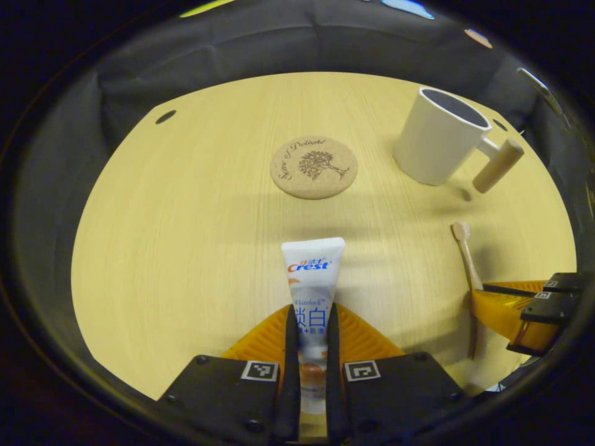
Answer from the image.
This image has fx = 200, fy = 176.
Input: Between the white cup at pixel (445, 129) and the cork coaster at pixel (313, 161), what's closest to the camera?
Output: white cup
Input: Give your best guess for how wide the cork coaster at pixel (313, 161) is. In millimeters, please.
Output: 92
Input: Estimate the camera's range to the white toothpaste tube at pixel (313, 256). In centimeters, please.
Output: 13.1
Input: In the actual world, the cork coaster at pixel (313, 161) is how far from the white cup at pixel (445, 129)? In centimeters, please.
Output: 13.8
